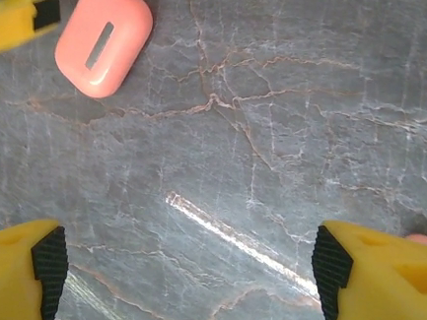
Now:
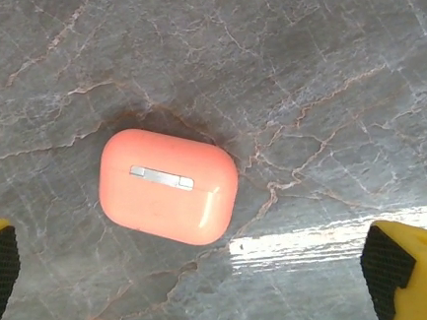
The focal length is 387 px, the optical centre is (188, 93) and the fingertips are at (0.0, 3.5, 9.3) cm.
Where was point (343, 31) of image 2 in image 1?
[350, 19]
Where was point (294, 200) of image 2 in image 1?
[220, 118]
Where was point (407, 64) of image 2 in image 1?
[375, 79]
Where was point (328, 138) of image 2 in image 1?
[277, 91]
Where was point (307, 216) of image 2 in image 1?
[219, 136]
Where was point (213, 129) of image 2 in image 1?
[206, 26]
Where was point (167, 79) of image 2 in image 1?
out of view
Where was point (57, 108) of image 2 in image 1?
out of view
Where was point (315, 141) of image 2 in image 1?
[266, 86]
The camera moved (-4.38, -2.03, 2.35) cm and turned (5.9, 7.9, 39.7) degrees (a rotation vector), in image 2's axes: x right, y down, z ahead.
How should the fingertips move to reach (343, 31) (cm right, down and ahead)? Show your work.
Same point in image 1: (350, 19)
Lens distortion: small
With the camera's turn undone = (350, 19) rotated by (-5.9, -7.9, -39.7) degrees = (226, -5)
Parallax in x = 226 - 343 = -117 px
Pixels from centre = 226 - 188 = 38 px
Depth = (focal length · move right - pixels from centre · move ahead) / parallax = (387 · (-4.38) - 38 · 2.35) / (-117) = (-1695.06 - 89.3) / (-117) = -1784.36 / (-117) = 15.3 cm
Right of the camera = (x - centre x) · depth / focal length = (343 - 188) · 15.3 / 387 = 6.1 cm
Down from the camera = (y - centre y) · depth / focal length = (31 - 93) · 15.3 / 387 = -2.5 cm
From the fingertips = (right, down, depth) - fingertips = (6.1, -2.5, 15.3) - (0.0, 3.5, 9.3) = (6.1, -6.0, 6.0) cm
Between the fingers? no
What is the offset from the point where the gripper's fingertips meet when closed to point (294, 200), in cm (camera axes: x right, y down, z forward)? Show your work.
Same point in image 1: (220, 118)
Lens distortion: small
With the camera's turn undone = (220, 118) rotated by (-5.9, -7.9, -39.7) degrees = (193, 146)
Parallax in x = 193 - 294 = -101 px
Pixels from centre = 193 - 188 = 5 px
Depth = (focal length · move right - pixels from centre · move ahead) / parallax = (387 · (-4.38) - 5 · 2.35) / (-101) = (-1695.06 - 11.75) / (-101) = -1706.81 / (-101) = 16.9 cm
Right of the camera = (x - centre x) · depth / focal length = (294 - 188) · 16.9 / 387 = 4.6 cm
Down from the camera = (y - centre y) · depth / focal length = (200 - 93) · 16.9 / 387 = 4.7 cm
From the fingertips = (right, down, depth) - fingertips = (4.6, 4.7, 16.9) - (0.0, 3.5, 9.3) = (4.6, 1.2, 7.6) cm
Between the fingers? no
